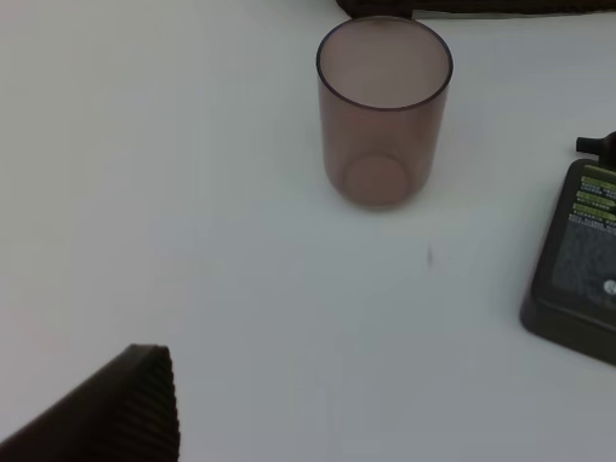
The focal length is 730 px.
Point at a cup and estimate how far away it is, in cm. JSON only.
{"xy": [385, 67], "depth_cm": 41.2}
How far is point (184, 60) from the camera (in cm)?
49.6
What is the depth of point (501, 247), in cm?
42.8
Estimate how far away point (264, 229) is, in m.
0.426
